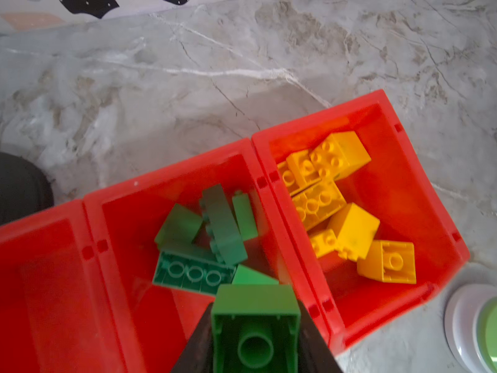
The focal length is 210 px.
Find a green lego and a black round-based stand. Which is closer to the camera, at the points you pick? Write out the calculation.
Green lego: pixel (255, 314), depth: about 7.5 cm
Black round-based stand: pixel (19, 184), depth: about 19.6 cm
Compare the depths: 7.5 < 19.6
Closer to the camera: green lego
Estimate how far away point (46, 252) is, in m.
0.19
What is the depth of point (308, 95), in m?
0.26
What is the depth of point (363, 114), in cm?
18.2
